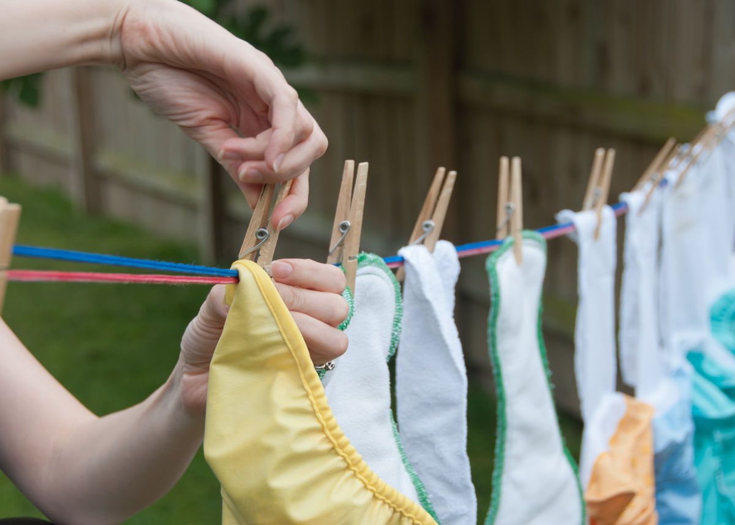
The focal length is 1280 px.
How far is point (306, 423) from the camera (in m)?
0.737
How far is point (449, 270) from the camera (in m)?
0.884
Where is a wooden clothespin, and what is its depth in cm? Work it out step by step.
Location: (348, 220)
Edges: (353, 293), (354, 162)
Apparent size = √((354 - 353)² + (293 - 162)²) = 131 px
Actual size ≈ 8.2 cm
Depth = focal length × actual size / apparent size = 1280 × 8.2 / 131 = 80.1 cm
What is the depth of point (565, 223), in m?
1.018
